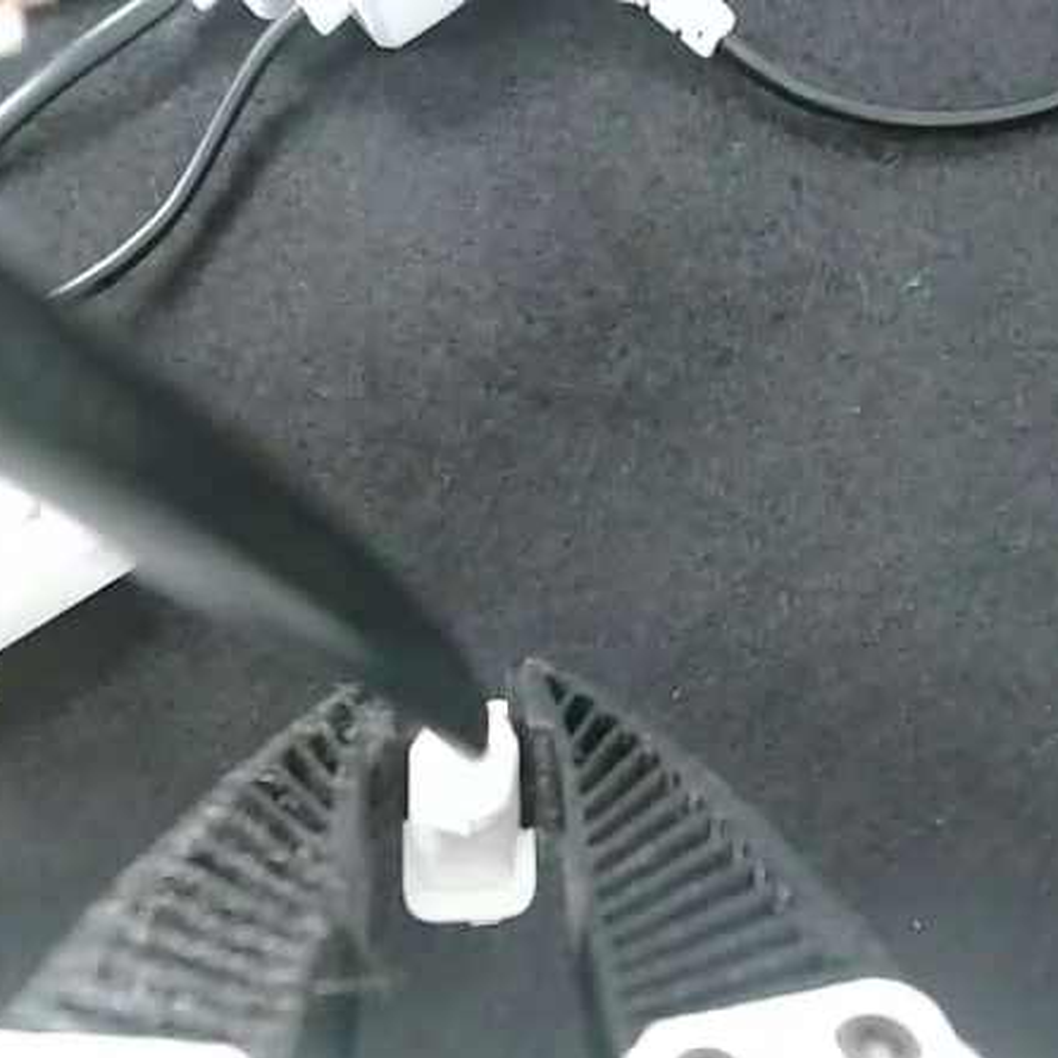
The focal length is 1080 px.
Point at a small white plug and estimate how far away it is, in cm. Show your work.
Location: (463, 844)
Endpoints: (406, 812), (520, 812)
Apparent size = 520 - 406 = 114 px
Physical size ≈ 1.2 cm
Depth = focal length * physical size / apparent size = 1080 * 1.2 / 114 = 11.4 cm
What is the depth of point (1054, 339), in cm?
18.0
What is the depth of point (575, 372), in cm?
18.3
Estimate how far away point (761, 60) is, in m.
0.187
